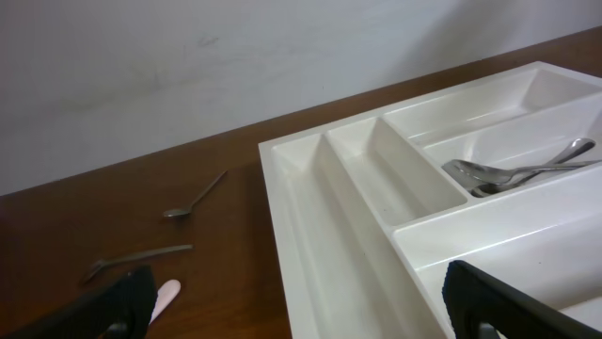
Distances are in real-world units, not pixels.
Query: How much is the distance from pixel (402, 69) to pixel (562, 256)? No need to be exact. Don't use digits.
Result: Four hundred forty-nine millimetres
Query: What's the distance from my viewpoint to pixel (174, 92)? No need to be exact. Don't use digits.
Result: Five hundred fifty-three millimetres
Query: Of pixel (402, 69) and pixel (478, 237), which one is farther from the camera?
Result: Pixel (402, 69)
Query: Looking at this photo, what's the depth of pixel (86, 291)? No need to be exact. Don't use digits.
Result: Three hundred thirty-nine millimetres
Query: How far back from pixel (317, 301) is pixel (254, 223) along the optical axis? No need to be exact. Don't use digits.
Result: One hundred five millimetres
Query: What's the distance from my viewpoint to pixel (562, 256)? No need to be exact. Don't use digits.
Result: Two hundred fifty-six millimetres
